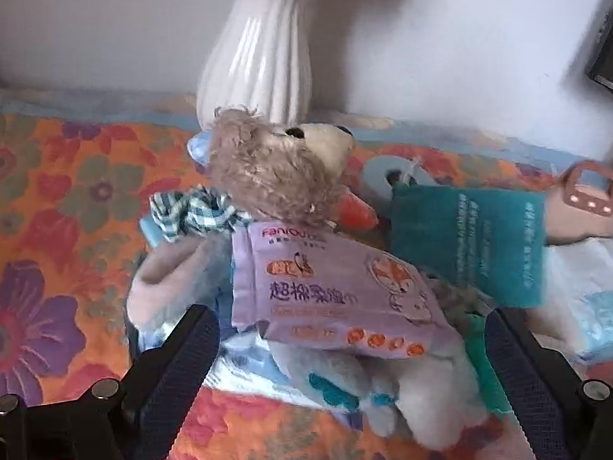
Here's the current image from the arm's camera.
Sweeping a sheet leftward across the whole view, which ends up covered first: the teal packet at [470, 251] or the brown teddy bear? -> The teal packet
To blur out the blue-white tissue pack for privacy, which half of the image can stay sharp, right or left? -> Left
Would the lens need a longer focus distance for the teal packet at [470, 251] than for the purple wipes packet at [335, 295]? -> Yes
Which side of the blue-white tissue pack would I tap, left or right as seen in the image, to move it closer to the purple wipes packet at [335, 295]? -> Right
For a time-of-flight sensor at the lens, would the teal packet at [470, 251] or the purple wipes packet at [335, 295] return its echo earlier? Answer the purple wipes packet at [335, 295] or the teal packet at [470, 251]. -> The purple wipes packet
Would choosing the teal packet at [470, 251] be an error if the request was for whichever of the teal packet at [470, 251] and the brown teddy bear is further left in the image? -> Yes
